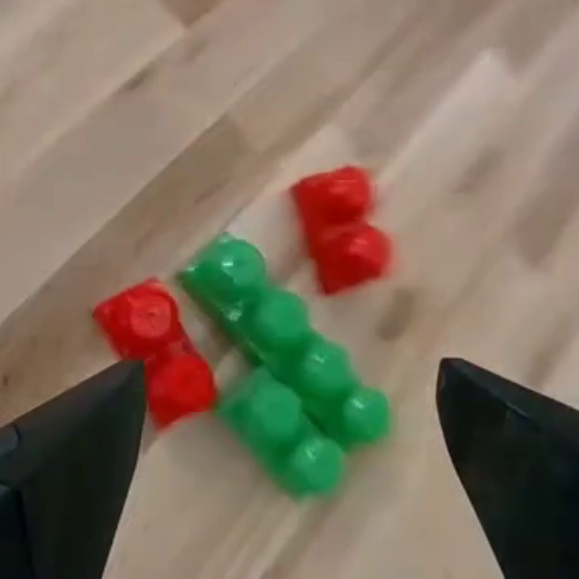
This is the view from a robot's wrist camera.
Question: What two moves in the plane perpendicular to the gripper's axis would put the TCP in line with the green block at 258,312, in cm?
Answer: Left: 0.7 cm; down: 3.5 cm

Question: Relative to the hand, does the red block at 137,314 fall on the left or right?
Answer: Left

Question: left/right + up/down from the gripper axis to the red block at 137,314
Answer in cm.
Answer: Left: 5.7 cm; down: 2.7 cm

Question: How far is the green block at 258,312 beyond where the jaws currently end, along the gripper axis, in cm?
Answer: 12.6 cm

